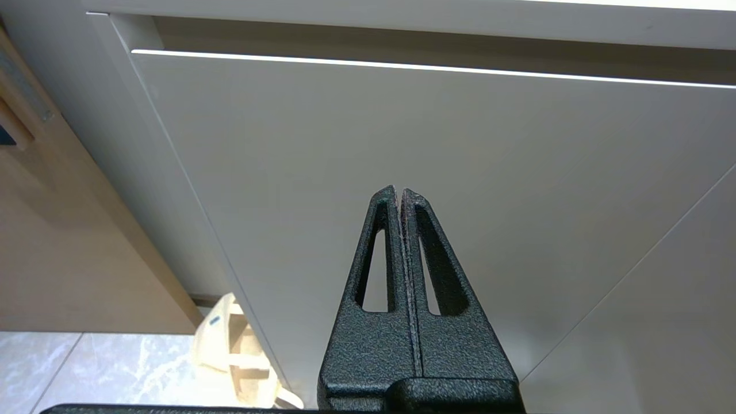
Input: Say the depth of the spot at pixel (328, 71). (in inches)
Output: around 7.5in
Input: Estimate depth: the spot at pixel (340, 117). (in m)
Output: around 0.200m
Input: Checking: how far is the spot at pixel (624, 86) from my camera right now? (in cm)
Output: around 18.9cm
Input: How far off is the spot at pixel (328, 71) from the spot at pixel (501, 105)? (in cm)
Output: around 9.0cm
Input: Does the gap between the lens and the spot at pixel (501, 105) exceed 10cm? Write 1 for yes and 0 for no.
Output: 1
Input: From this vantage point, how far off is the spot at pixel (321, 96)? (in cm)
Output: around 19.2cm
